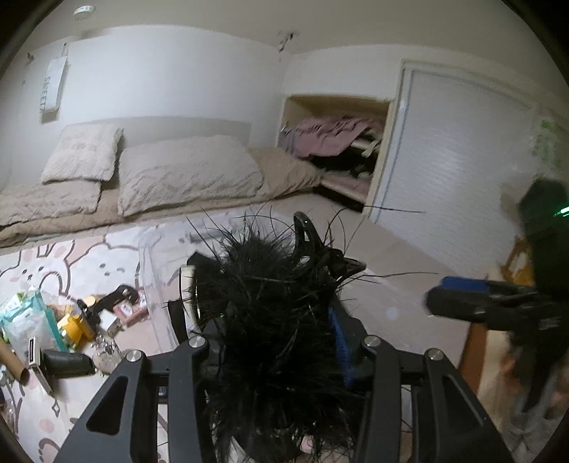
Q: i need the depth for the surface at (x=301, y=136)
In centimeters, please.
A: ~125.6 centimeters
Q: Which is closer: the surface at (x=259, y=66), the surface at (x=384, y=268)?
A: The surface at (x=384, y=268)
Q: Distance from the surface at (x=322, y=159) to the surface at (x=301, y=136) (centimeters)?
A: ~20.1 centimeters
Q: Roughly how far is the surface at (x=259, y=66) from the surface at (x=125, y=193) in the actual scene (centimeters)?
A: ~112.5 centimeters
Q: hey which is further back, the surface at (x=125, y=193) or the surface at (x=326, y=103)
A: The surface at (x=326, y=103)
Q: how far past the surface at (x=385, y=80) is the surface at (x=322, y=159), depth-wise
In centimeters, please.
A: ~54.9 centimeters
